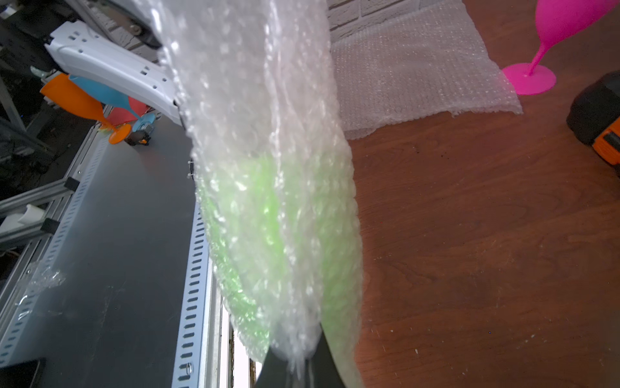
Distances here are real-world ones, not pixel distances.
[request] How much distance lies between the spot at 172,277 and the spot at 544,346, point to point?
[reply] Looks like 47.3 cm.
[request] What's the extra depth of the spot at 172,277 beyond the spot at 399,259?
[reply] The gap is 9.0 cm.
[request] Straight-line distance, the spot at 141,284 to the spot at 547,190?
[reply] About 60.4 cm.
[request] Depth estimate for the spot at 544,346, please.
[reply] Roughly 20.5 cm.
[request] The spot at 547,190 closer than the spot at 141,284? Reply YES or NO.
[reply] YES
